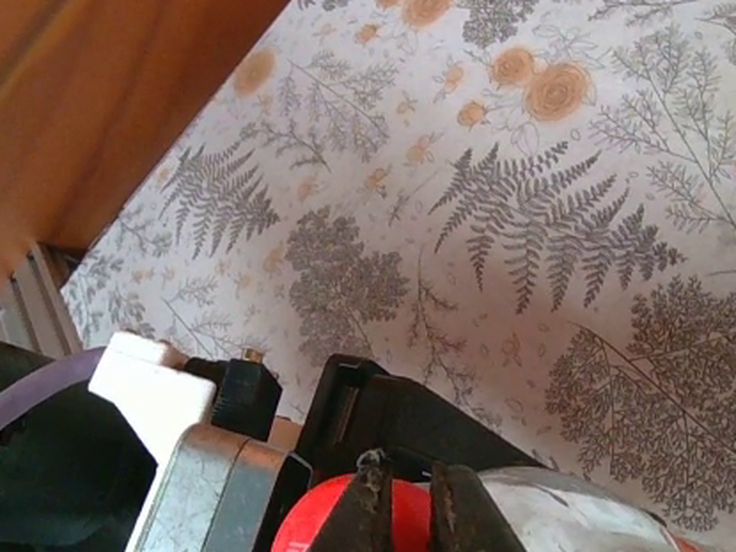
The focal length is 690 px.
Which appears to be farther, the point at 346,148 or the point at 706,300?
the point at 346,148

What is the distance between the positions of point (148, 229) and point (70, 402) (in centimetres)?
42.1

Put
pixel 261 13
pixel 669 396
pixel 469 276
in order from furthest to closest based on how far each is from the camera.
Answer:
pixel 261 13, pixel 469 276, pixel 669 396

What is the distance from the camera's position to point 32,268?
693mm

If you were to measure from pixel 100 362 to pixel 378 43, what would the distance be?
0.410 meters

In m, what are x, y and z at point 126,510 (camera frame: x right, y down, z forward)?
(-0.076, 0.074, 0.222)

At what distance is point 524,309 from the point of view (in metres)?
0.375

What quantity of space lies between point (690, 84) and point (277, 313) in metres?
0.295

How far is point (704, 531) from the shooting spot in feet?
0.946

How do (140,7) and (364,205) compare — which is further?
(140,7)

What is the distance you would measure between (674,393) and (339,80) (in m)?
0.343

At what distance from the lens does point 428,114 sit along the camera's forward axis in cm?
46.8

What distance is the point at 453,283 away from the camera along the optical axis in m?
0.409

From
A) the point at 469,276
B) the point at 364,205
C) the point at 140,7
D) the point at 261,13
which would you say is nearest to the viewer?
the point at 469,276

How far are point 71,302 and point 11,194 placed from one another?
12.1cm

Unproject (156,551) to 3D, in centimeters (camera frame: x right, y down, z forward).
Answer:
(-4.3, 5.6, 14.3)

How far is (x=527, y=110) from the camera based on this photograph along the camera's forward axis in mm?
421

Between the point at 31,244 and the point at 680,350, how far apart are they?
61.8 cm

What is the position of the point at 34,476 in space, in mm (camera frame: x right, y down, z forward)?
(-95, 57, 200)

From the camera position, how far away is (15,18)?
0.573 m

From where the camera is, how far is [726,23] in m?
0.365

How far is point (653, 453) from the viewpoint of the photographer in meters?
0.312

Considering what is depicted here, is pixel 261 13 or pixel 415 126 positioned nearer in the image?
pixel 415 126
